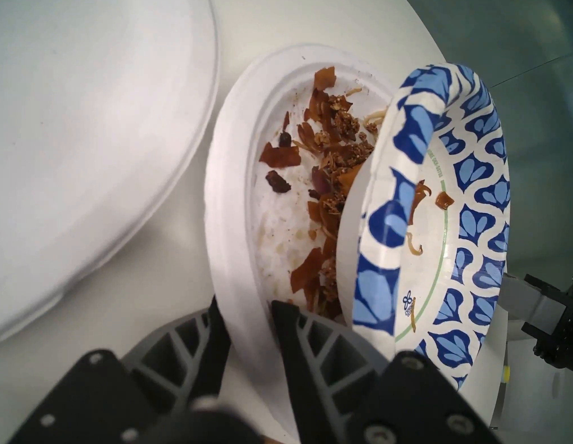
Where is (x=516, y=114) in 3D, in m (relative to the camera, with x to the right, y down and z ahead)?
(0.612, -0.285, 0.662)

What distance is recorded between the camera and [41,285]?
0.06 meters

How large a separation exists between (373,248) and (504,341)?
43.2 centimetres

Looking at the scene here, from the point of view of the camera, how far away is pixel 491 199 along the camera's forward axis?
8.16 inches

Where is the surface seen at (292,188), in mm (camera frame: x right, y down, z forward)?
(4, -19, 153)

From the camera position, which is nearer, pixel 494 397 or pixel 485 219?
pixel 485 219

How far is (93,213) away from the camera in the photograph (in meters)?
0.08

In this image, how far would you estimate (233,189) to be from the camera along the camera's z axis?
0.379 ft

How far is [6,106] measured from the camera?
7.3 centimetres

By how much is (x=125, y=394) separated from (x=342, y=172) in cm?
15.6

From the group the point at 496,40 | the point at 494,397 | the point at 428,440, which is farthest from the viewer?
the point at 496,40

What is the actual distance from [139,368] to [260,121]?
11.8cm

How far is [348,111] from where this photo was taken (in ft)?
0.67

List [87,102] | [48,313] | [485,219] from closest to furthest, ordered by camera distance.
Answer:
[48,313] → [87,102] → [485,219]

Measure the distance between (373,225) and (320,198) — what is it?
0.07m

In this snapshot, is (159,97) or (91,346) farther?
(159,97)

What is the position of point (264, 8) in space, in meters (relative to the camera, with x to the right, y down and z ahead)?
(-0.013, -0.152, 0.182)

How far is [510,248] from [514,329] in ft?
2.04

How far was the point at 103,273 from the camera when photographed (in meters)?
0.09

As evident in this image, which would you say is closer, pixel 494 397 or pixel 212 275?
pixel 212 275

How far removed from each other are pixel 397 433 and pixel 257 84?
14.8cm

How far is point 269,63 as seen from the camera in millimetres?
144

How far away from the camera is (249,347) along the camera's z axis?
106 millimetres
